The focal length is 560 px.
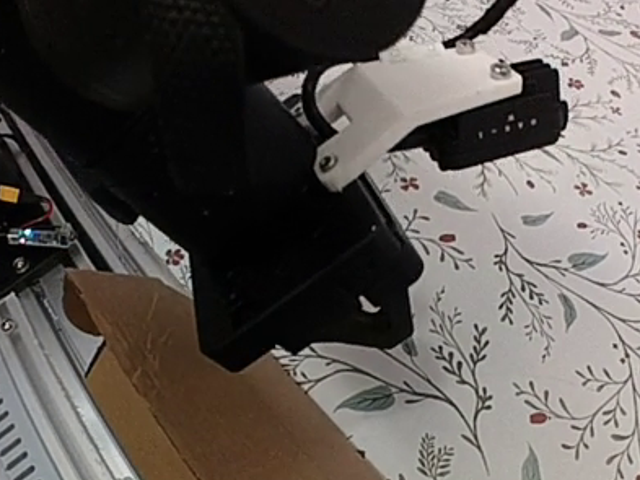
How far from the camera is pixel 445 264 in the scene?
350 millimetres

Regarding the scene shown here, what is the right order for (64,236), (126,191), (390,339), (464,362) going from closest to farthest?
1. (126,191)
2. (390,339)
3. (464,362)
4. (64,236)

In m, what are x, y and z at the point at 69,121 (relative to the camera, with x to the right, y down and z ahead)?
(-0.064, -0.032, 0.131)

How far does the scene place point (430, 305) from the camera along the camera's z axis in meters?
0.33

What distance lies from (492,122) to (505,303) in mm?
183

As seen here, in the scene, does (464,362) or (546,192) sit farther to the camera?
(546,192)

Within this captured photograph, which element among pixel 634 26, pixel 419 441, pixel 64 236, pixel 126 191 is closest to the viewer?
pixel 126 191

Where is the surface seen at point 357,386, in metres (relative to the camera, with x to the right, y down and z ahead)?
(0.021, 0.082, 0.303)

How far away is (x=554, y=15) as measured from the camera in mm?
537

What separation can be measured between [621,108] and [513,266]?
217 millimetres

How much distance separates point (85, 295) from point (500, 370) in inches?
8.93

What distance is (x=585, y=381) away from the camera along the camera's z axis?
0.964 feet

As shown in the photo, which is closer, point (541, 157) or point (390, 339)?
point (390, 339)

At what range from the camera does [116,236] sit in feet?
1.26

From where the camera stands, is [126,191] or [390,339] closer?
[126,191]

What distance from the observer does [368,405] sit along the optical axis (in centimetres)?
29.6

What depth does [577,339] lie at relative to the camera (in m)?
0.31

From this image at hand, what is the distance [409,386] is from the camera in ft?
0.99

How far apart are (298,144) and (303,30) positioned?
9.1 cm

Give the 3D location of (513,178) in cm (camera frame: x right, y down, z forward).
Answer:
(14.3, -4.7, 39.3)

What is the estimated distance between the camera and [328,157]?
170mm

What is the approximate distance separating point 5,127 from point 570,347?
517 mm

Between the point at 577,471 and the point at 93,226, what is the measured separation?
363mm
